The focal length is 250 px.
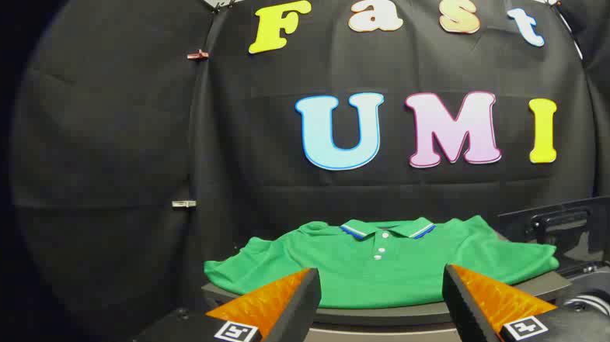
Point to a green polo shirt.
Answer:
(383, 260)

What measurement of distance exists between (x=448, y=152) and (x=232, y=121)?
0.852 meters

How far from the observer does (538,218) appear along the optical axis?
0.376m

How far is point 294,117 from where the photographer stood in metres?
0.941

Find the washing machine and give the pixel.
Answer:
[604, 298]

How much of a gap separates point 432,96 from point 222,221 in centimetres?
101.1

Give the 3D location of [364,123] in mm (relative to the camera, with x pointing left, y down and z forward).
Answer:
(-207, -194, 873)

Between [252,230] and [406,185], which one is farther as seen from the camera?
[252,230]

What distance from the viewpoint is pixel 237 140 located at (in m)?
1.008

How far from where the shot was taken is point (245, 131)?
99.7cm

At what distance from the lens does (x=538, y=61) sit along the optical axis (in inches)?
25.62

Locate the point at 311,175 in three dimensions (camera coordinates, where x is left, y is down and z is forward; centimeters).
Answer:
(-2.1, 1.9, 93.3)

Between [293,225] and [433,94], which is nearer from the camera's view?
[433,94]

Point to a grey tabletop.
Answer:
(375,316)

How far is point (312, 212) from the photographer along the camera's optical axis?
0.939m

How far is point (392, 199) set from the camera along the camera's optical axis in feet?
2.807

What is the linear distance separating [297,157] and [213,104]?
1.583 ft

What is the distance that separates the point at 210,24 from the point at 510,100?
1476mm

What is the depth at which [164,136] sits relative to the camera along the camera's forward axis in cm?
94.1
